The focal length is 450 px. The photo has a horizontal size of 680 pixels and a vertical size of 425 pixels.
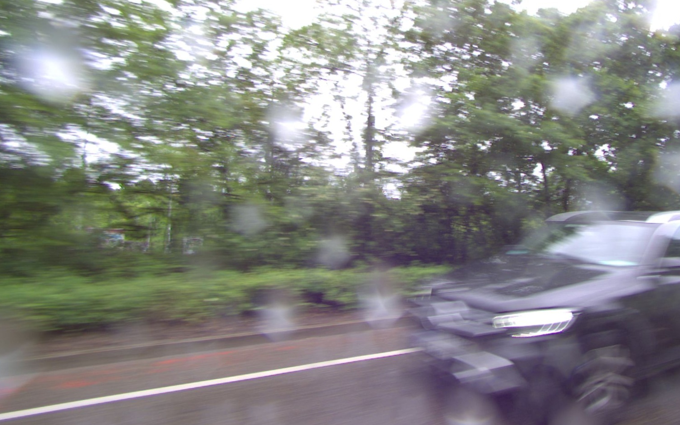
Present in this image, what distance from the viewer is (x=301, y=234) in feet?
25.0

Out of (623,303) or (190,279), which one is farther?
(190,279)

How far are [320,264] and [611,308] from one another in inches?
182

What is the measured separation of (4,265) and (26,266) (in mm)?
310

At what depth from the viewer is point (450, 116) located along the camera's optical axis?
801cm

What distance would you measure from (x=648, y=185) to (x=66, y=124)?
12.0 m

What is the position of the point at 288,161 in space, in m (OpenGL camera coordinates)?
(-0.95, 0.92, -8.48)

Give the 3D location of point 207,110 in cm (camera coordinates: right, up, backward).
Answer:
(-218, 162, -766)

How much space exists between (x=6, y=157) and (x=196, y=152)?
312cm

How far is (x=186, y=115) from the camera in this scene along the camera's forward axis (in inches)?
318

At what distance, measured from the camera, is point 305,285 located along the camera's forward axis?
662 cm

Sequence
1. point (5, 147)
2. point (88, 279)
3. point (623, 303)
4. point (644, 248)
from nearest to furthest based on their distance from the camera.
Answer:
point (623, 303) < point (644, 248) < point (88, 279) < point (5, 147)

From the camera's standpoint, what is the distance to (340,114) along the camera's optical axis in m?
11.9

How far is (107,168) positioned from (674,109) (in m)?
11.6

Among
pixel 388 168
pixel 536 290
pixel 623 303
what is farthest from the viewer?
pixel 388 168

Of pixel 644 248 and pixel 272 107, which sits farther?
pixel 272 107

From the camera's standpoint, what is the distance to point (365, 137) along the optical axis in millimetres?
10997

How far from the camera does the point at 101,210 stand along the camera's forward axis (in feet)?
32.4

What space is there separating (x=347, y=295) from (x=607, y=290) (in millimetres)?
3828

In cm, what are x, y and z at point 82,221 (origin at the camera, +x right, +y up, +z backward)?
(-452, -16, -833)

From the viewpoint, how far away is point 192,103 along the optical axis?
7.86 m

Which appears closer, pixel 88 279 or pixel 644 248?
pixel 644 248

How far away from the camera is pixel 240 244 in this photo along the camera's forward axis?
283 inches
